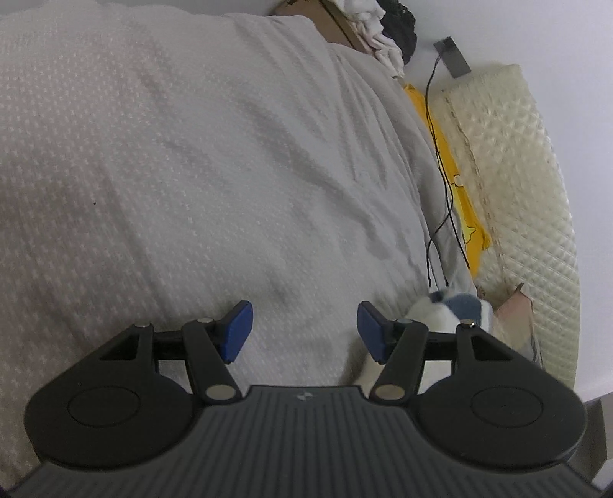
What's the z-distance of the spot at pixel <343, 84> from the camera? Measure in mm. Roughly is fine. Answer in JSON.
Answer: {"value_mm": 389}
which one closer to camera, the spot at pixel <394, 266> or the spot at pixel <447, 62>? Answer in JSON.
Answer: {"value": "spot at pixel <394, 266>"}
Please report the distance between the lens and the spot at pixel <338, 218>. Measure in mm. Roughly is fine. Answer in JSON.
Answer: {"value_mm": 276}
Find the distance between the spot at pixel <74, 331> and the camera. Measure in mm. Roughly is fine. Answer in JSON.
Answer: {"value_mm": 86}
